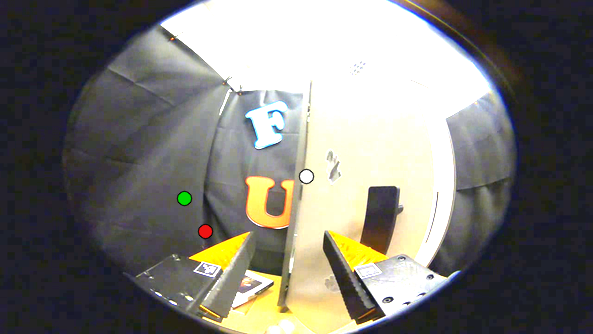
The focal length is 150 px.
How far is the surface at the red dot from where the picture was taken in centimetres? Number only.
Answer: 63
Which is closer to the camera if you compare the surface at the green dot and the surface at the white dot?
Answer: surface at the white dot
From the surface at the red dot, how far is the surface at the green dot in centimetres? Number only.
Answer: 26
